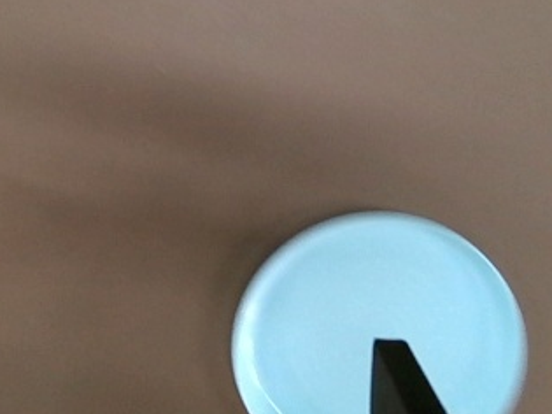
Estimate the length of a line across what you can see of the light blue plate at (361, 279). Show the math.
Real size ≈ 18.6 cm
Edges: (249, 412), (499, 274)
Size in pixels = √((499 - 249)² + (412 - 274)²) = 286 px
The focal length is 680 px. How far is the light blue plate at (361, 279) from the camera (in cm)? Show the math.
Distance from the camera = focal length · real size / size in pixels = 680 · 18.6 / 286 = 44.2 cm
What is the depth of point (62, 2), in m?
0.428
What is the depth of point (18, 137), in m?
0.440
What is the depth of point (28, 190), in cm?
44.4
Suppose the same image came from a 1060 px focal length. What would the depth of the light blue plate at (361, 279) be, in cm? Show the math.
Distance from the camera = focal length · real size / size in pixels = 1060 · 18.6 / 286 = 68.9 cm
